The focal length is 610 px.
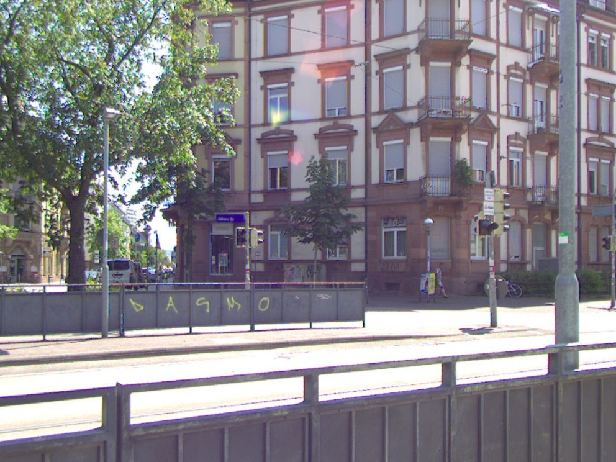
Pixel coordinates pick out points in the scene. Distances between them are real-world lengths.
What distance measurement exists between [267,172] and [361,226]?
7.01 m

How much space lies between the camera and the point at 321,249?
32.9 m

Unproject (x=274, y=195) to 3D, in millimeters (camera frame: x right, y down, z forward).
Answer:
(-1879, -1894, 33927)

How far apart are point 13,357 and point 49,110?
13.2 meters

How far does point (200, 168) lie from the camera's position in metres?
31.5

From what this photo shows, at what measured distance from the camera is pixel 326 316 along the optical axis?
13.9 m

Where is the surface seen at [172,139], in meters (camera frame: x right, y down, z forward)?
(-4.09, -2.64, 18.26)

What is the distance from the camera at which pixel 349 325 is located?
529 inches

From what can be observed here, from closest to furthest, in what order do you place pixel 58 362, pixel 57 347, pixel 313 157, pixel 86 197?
pixel 58 362, pixel 57 347, pixel 86 197, pixel 313 157

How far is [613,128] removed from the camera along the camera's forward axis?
38.8 meters

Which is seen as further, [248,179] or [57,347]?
[248,179]

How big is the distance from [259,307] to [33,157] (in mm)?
9269

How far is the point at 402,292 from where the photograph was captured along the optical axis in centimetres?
2923

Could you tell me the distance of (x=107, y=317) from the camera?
11.3 meters

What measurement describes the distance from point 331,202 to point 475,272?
8.31m

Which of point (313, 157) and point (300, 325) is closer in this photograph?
point (300, 325)

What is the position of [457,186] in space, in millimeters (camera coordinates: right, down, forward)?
(7107, -2037, 30104)

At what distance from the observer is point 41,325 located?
35.0 ft

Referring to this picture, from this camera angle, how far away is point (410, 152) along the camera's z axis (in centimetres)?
3098

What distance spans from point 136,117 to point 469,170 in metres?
19.1

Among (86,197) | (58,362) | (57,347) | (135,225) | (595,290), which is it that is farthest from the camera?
(135,225)

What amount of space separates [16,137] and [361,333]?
12.4m

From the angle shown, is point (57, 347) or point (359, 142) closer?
point (57, 347)
